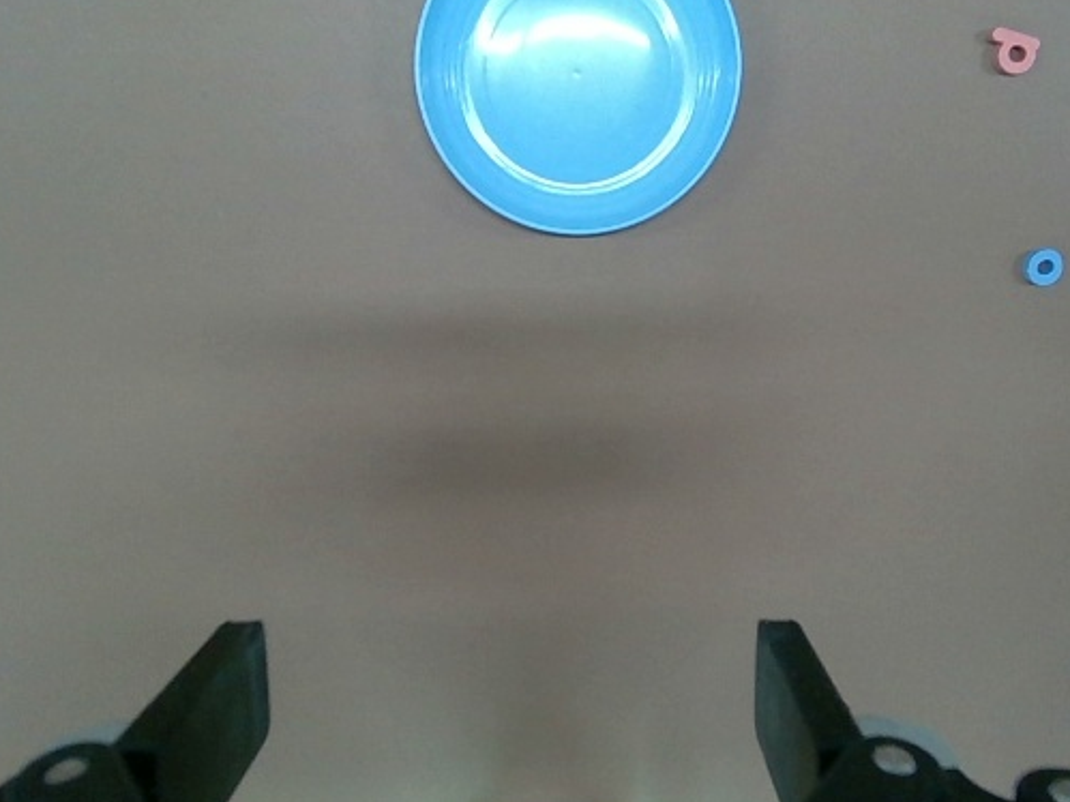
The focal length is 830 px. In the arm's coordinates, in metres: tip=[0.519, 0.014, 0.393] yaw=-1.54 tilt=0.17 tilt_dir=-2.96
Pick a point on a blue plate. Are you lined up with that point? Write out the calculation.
Blue plate: pixel (575, 63)
Where the gripper would land: (533, 267)
Error right in the image ≈ 0.030 m
Error up in the image ≈ 0.128 m
Image right, in the arm's axes = (cos(yaw), sin(yaw)) = (cos(-1.54), sin(-1.54)) = (0.031, -1.000)
Image up, in the arm's axes = (-sin(yaw), cos(yaw)) = (1.000, 0.031)
Move = error right × image right + error up × image up = 0.030 × (0.031, -1.000) + 0.128 × (1.000, 0.031) = (0.129, -0.026) m
New position = tip + move = (0.519, 0.014) + (0.129, -0.026) = (0.648, -0.012) m
Length of the move = √(0.129² + (-0.026)²) = 0.132 m
Lined up (within 0.02 m)? 0.132 ≥ 0.02, so no
